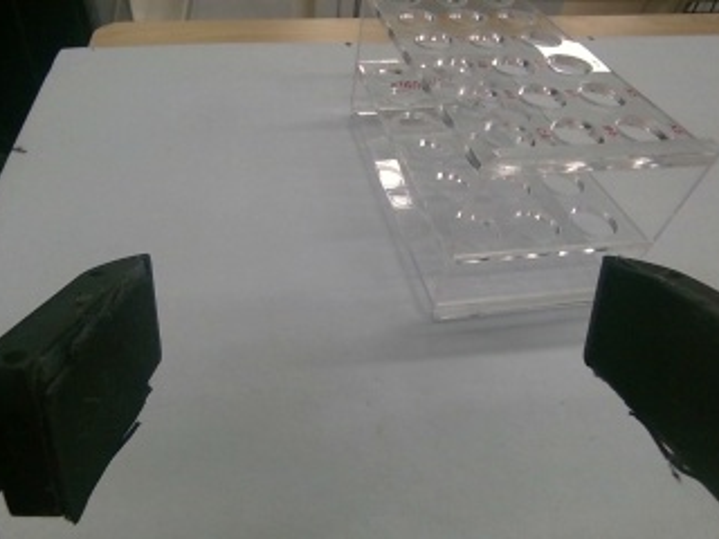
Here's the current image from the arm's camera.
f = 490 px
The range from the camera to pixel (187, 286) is 7 in.
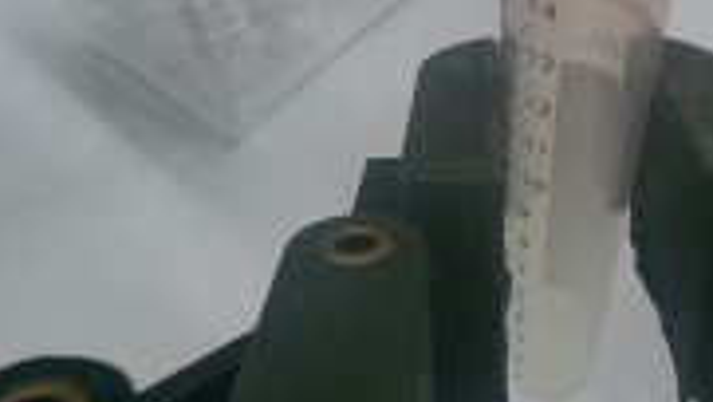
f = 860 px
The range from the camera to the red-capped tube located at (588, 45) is 3 in.
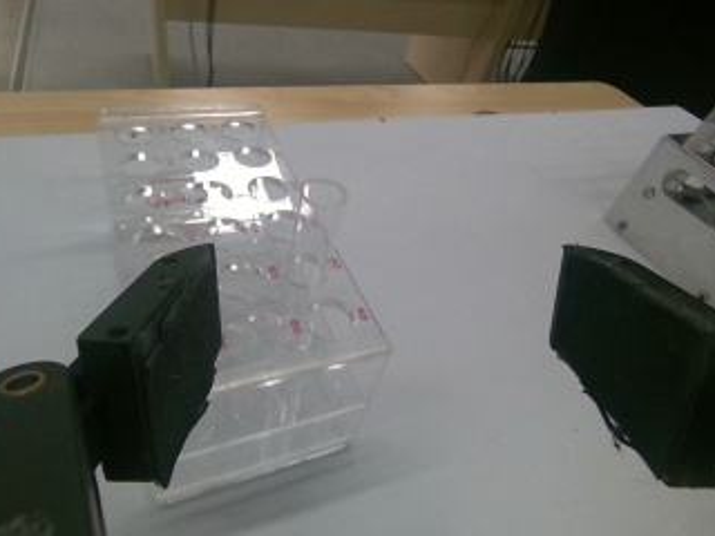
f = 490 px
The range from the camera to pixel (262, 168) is 8 in.
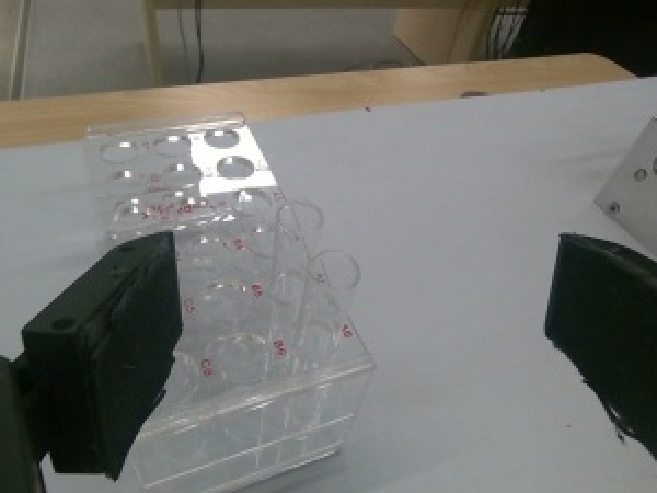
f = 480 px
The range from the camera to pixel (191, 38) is 73 in.
